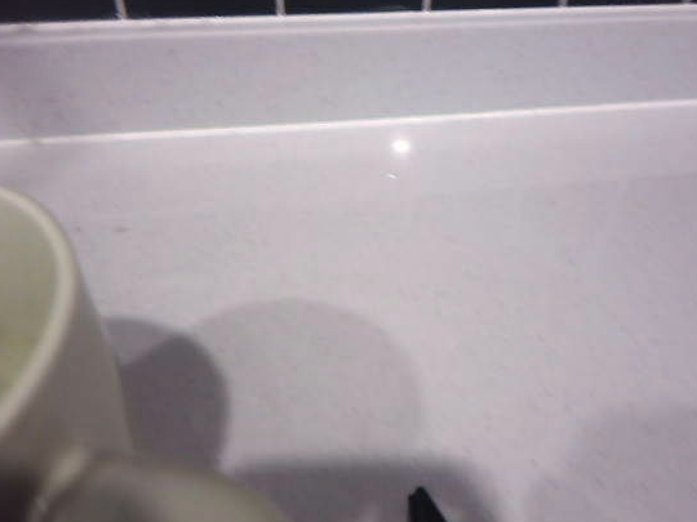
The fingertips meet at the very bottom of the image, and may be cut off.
How big is the sideways gap from the hand to the mug seen at (x=30, y=419), and which way?
Left 39 mm.
wrist view, how much up or down to line the jaws with the mug seen at (x=30, y=419)?
Up 21 mm.
